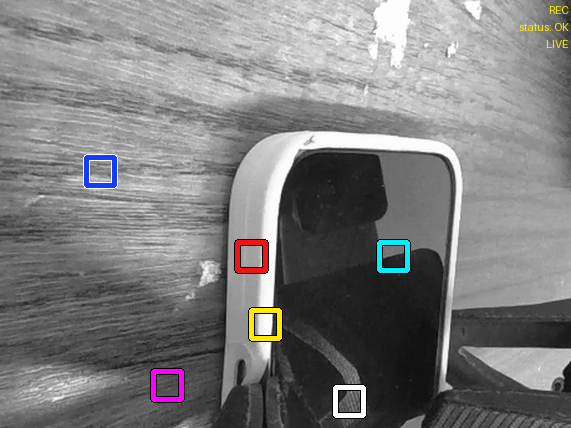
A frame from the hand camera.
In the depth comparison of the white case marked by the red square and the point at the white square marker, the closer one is the white case marked by the red square.
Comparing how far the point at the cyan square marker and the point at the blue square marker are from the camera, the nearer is the point at the blue square marker.
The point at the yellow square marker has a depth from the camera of 0.091 meters.
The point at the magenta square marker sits 0.090 meters from the camera.
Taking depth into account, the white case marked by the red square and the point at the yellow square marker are 0.013 meters apart.
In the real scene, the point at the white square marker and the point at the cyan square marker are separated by 0.037 meters, point to point.
